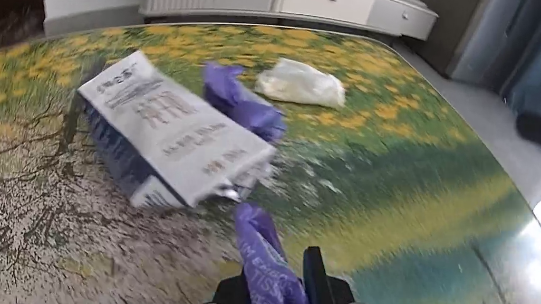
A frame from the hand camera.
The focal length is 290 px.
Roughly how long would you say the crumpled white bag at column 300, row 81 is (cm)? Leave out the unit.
7.5
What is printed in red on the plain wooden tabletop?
The tabletop isn't plain wood; it has a colourful printed scene with yellow flowers and greenery.
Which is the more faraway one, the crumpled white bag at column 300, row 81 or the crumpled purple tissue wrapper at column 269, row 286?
crumpled white bag
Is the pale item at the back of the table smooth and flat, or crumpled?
It is crumpled.
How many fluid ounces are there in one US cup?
8 fluid ounces
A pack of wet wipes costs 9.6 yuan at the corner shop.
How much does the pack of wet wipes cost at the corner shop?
The pack of wet wipes costs 9.6 yuan.
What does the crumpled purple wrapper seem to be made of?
Thin plastic
